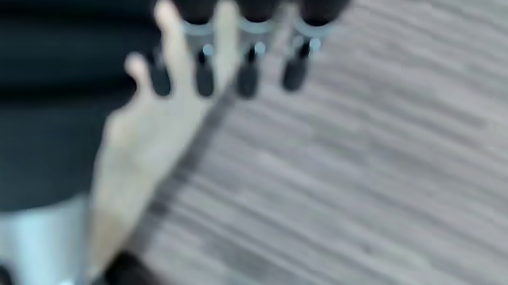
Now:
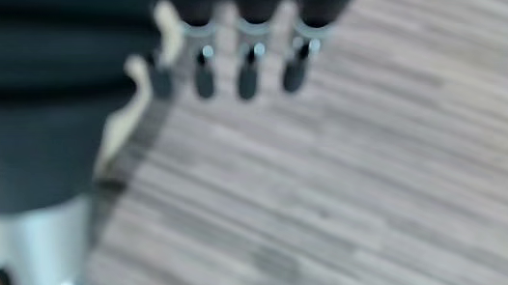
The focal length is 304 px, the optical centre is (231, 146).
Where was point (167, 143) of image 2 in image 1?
[212, 167]
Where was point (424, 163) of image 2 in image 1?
[465, 203]
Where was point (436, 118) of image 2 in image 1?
[476, 158]
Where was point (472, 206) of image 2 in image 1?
out of view
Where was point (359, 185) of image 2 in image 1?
[402, 222]
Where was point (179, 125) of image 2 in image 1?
[222, 148]
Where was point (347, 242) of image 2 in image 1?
[390, 279]
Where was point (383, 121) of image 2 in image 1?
[426, 158]
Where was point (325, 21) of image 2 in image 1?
on the gripper
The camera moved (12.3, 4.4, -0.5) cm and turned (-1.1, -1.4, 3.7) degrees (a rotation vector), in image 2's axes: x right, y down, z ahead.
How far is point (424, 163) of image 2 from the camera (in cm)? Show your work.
Same point in image 1: (465, 203)
Lens distortion: small
With the camera's turn undone = (465, 203) rotated by (1.1, 1.4, -3.7) degrees = (479, 182)
Disparity in x = 479 − 424 = 55 px
Pixels from centre = 479 − 231 = 248 px
Depth = (focal length × move right − pixels from centre × move ahead) ÷ disparity = (304 × 12.3 − 248 × (-0.5)) ÷ 55 = (3739.2 − (-124)) ÷ 55 = 3863.2 ÷ 55 = 70.2 cm
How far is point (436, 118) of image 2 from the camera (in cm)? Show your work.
Same point in image 1: (476, 158)
Lens distortion: small
With the camera's turn undone = (476, 158) rotated by (1.1, 1.4, -3.7) degrees = (489, 136)
Disparity in x = 489 − 436 = 53 px
Pixels from centre = 489 − 231 = 258 px
Depth = (focal length × move right − pixels from centre × move ahead) ÷ disparity = (304 × 12.3 − 258 × (-0.5)) ÷ 53 = (3739.2 − (-129)) ÷ 53 = 3868.2 ÷ 53 = 73.0 cm
